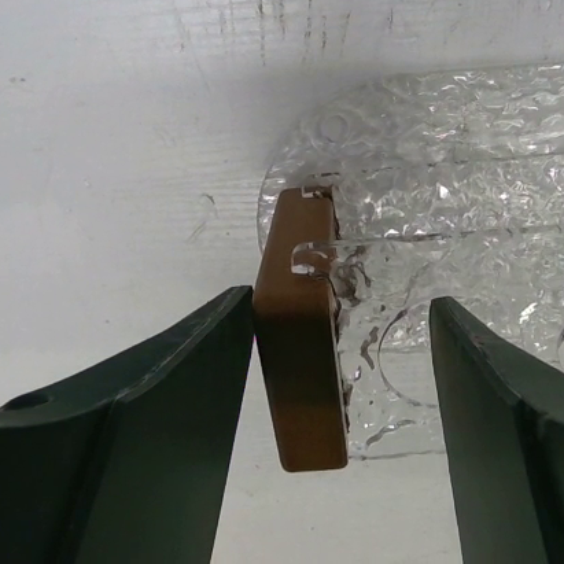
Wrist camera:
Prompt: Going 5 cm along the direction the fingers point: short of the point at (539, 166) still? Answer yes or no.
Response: yes

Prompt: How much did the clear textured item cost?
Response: The photo gives no way to tell what it cost.

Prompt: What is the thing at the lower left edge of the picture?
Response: It's a dark finger of the gripper.

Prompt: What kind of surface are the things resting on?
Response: They are on a whitish surface with some scuffs and dark marks.

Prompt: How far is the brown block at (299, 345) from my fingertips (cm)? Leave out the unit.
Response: 2.2

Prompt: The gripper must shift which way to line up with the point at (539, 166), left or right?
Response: right

